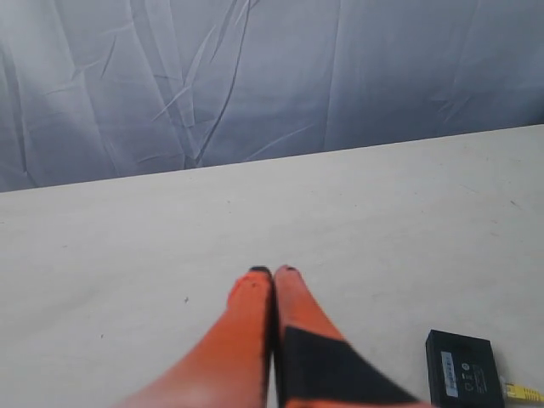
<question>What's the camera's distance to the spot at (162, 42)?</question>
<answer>About 25in.</answer>
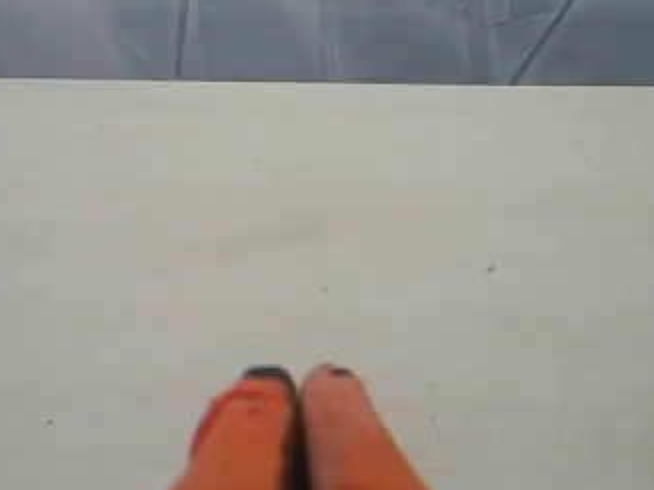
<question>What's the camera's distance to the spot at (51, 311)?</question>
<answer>About 18in.</answer>
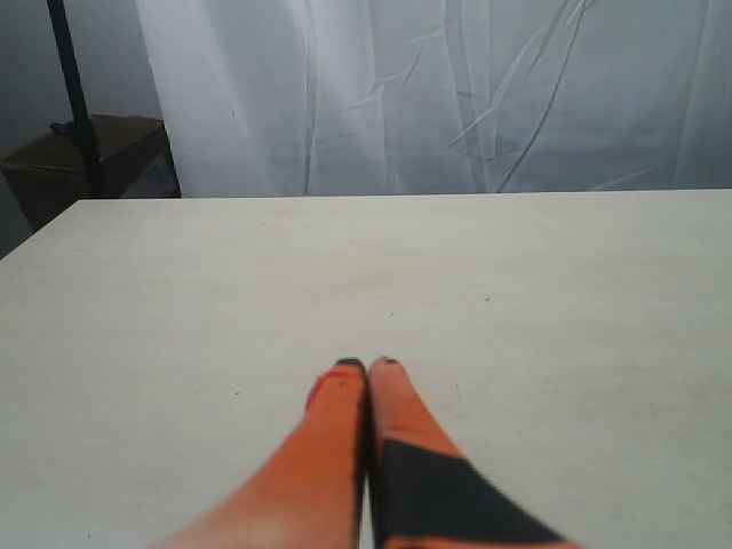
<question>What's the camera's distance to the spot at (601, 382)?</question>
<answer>About 15in.</answer>
